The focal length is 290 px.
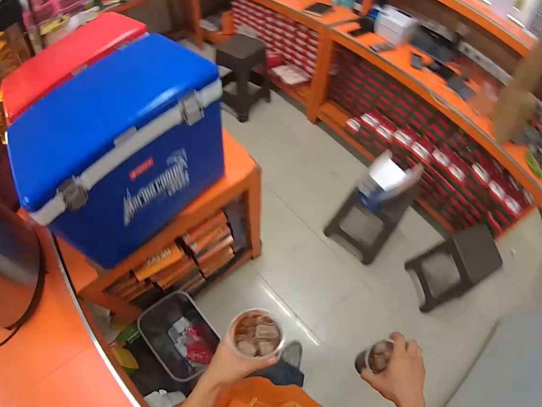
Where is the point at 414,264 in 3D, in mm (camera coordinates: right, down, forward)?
(833, 369, 1545)

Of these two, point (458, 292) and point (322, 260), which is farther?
point (322, 260)

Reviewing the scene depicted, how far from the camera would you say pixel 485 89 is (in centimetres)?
118.4

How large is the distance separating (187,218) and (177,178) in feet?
0.666

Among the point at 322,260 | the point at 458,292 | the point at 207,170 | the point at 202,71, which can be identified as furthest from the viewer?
the point at 322,260

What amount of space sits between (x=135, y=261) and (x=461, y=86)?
5.709 ft

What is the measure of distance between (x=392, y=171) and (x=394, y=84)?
2.414 ft

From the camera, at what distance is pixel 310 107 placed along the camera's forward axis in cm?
205.7

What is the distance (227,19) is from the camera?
2.489 meters

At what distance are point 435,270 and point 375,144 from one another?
84.1 centimetres

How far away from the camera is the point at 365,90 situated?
1780 millimetres

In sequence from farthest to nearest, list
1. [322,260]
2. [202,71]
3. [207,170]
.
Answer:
[322,260]
[207,170]
[202,71]

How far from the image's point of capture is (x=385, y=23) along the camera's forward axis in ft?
4.449

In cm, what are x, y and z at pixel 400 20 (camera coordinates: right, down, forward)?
(71.5, -100.7, 127.2)

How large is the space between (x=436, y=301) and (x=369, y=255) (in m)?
0.480

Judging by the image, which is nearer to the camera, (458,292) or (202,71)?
(202,71)

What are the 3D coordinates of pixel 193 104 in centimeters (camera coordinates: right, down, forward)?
(-16.2, -20.1, 56.4)

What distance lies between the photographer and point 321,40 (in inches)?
63.76

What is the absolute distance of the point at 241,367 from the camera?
0.402 m

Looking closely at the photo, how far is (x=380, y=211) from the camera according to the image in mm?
1280

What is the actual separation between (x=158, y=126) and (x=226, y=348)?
42.5 cm

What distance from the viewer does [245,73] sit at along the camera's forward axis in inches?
74.19
